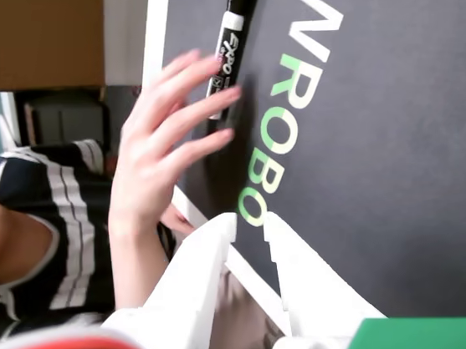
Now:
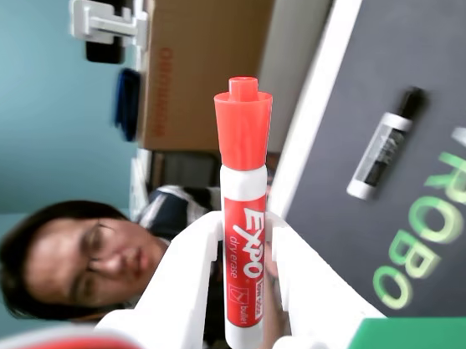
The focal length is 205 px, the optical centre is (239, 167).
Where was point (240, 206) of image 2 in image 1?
moved
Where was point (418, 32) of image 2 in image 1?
out of view
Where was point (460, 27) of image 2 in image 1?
out of view
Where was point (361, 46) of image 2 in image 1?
out of view
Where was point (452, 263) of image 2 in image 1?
[294, 171]
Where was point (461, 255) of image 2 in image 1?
[301, 162]
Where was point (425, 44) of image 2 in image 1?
out of view
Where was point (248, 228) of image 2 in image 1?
moved
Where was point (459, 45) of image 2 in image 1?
out of view
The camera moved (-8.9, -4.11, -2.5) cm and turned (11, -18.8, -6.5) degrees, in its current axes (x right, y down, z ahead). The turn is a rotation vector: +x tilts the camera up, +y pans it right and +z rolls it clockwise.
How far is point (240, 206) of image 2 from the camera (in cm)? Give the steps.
Match in image 1: it moved, so can't triangulate
Estimated depth: about 10.5 cm
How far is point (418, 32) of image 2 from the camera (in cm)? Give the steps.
Match in image 1: out of view, so can't triangulate
Estimated depth: about 20.4 cm
